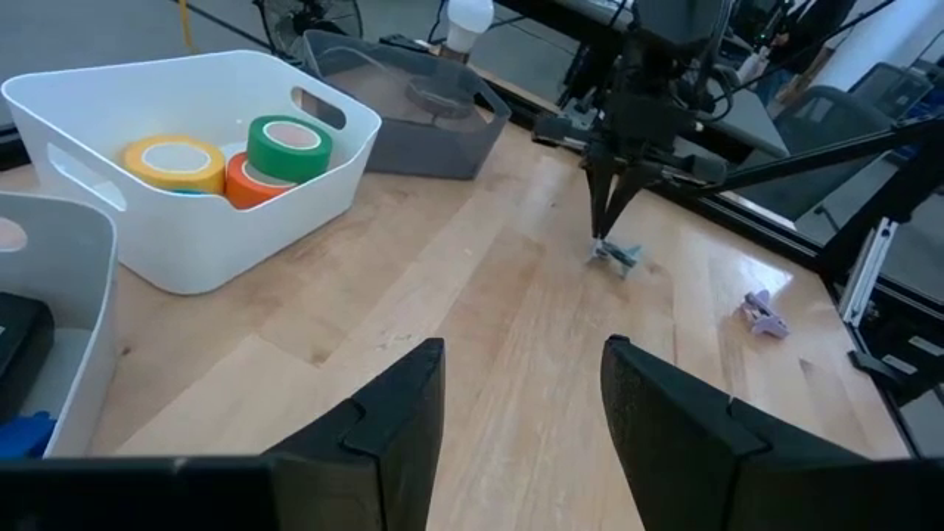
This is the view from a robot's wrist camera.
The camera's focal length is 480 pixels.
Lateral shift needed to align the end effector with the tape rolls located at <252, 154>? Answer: left by 17.2 cm
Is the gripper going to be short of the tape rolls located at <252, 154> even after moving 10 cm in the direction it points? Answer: yes
